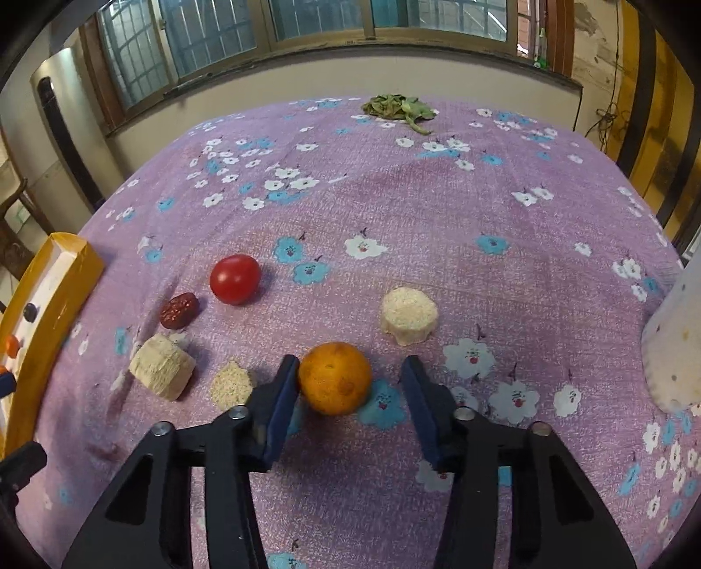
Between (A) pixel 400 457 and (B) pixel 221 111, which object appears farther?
(B) pixel 221 111

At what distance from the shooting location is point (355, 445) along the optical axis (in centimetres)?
10.6

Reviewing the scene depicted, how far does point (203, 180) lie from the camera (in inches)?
11.03

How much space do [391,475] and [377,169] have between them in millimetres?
239

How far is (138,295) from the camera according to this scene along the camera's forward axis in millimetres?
175

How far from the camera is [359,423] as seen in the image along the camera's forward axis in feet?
0.366

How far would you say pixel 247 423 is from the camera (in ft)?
0.239

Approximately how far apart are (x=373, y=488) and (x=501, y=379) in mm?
80

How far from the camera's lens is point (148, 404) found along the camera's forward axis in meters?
0.121

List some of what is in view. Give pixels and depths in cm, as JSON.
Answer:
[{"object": "orange", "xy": [335, 379], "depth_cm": 10.2}]

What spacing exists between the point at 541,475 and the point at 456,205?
193 millimetres

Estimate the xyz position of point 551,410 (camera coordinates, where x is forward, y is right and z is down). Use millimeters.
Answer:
(98, 104, 61)

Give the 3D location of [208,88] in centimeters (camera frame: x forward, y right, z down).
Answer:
(90.6, -68.8, -100.5)

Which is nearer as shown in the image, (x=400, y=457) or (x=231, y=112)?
(x=400, y=457)

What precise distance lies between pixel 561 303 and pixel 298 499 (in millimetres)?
183

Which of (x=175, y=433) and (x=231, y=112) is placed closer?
(x=175, y=433)

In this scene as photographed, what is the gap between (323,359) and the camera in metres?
0.107

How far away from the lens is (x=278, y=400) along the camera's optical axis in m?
0.086
